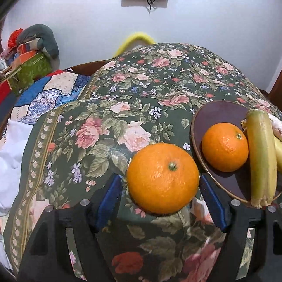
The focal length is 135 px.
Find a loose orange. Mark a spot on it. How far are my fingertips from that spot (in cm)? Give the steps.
Where the fingertips would meet: pixel (160, 176), depth ≈ 13.1 cm
Loose orange: pixel (162, 178), depth ≈ 9.5 cm
Forward = object depth − fingertip depth = 9.5 − 13.1 = -3.6 cm
Right of the fingertips ≈ 0.2 cm
Down from the fingertips ≈ -0.7 cm
Total distance = √(forward² + right² + down²) = √((-3.6)² + 0.2² + (-0.7)²) = 3.7 cm
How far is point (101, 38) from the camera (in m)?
0.91
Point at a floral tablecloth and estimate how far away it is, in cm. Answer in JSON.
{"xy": [108, 122], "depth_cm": 17.8}
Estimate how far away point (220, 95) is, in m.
0.32
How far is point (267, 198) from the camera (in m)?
0.10
